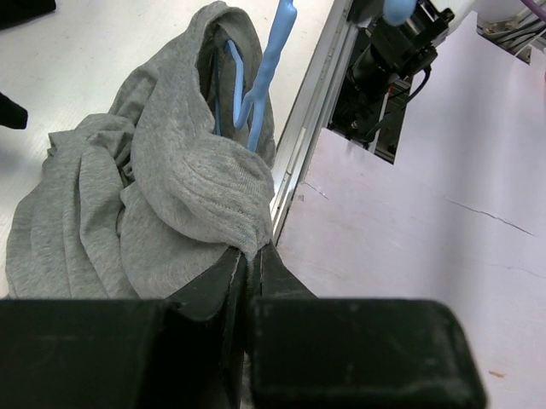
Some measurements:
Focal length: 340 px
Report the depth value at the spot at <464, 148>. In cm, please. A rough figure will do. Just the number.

54

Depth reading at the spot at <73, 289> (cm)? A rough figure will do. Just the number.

26

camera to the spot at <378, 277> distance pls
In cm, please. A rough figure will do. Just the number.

43

